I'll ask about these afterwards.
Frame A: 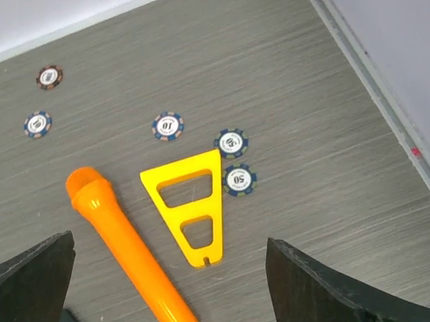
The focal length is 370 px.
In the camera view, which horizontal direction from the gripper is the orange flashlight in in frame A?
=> left
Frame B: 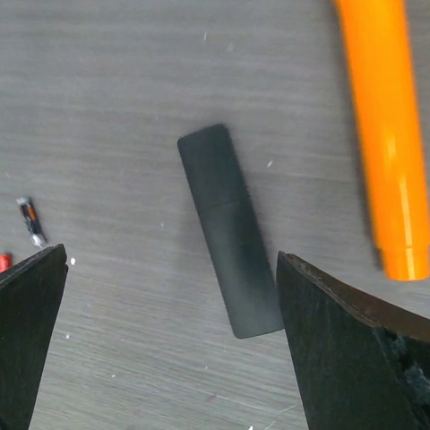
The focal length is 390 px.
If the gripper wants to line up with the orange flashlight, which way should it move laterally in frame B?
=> right
